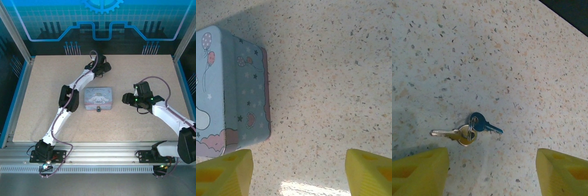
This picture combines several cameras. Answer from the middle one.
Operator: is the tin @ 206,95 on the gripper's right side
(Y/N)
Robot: N
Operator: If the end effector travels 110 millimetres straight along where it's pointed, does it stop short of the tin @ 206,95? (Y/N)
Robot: N
